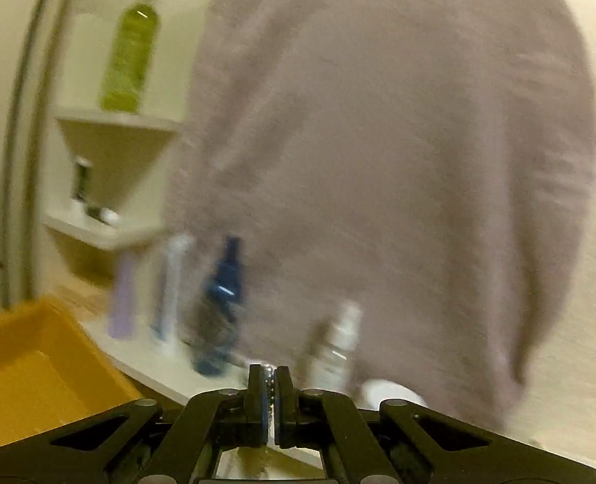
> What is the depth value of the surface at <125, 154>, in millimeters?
431 millimeters
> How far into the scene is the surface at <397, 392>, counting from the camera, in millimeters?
339 millimeters
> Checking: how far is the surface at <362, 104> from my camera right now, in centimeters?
32.9 centimeters
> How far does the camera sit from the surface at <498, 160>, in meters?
0.296 meters
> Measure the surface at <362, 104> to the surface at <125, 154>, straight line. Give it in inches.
11.5 inches
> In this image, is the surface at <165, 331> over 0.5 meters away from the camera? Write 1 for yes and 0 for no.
0
